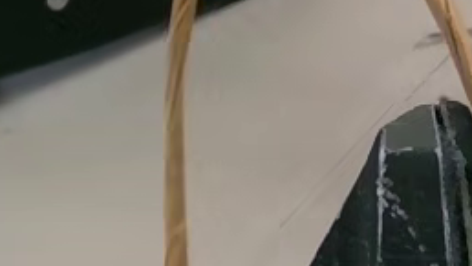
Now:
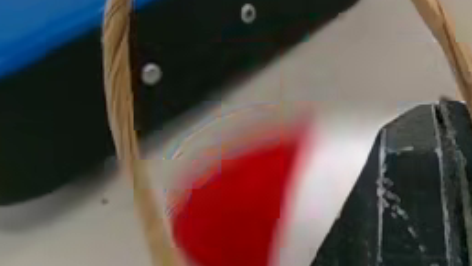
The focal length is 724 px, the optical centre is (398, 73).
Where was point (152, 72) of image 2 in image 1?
out of view
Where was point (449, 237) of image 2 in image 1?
on the gripper
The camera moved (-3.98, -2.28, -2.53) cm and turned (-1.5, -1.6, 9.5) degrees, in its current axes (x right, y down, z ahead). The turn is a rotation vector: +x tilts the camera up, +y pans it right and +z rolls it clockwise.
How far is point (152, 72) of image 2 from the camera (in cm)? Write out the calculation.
Same point in image 1: out of view, so can't triangulate
Estimated depth ≈ 45.7 cm
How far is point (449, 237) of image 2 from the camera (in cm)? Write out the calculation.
Same point in image 1: it moves with the camera, so can't triangulate
Estimated depth ≈ 6.3 cm
